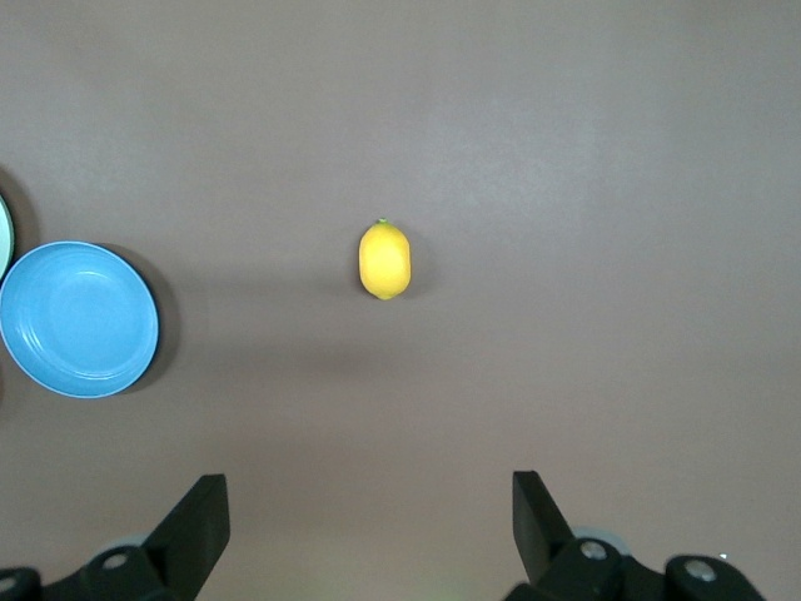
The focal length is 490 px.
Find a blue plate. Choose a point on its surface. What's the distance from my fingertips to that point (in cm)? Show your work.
Where the fingertips would meet: pixel (371, 478), depth ≈ 16.4 cm
Blue plate: pixel (79, 318), depth ≈ 60.7 cm
Forward = object depth − fingertip depth = 60.7 − 16.4 = 44.3 cm
Right of the fingertips ≈ -39.9 cm
Down from the fingertips ≈ -3.9 cm
Straight-line distance = √(forward² + right² + down²) = √(44.3² + (-39.9)² + (-3.9)²) = 59.7 cm
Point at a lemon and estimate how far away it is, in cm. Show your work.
Location: (384, 257)
Edges: (384, 219), (384, 299)
Size in the image = 299 − 219 = 80 px
Actual size ≈ 9.3 cm
Distance from the camera = focal length × actual size ÷ size in the image = 490 × 9.3 ÷ 80 = 57.0 cm
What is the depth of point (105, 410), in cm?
64.2
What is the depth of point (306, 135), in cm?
57.4
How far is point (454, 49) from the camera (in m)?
0.552
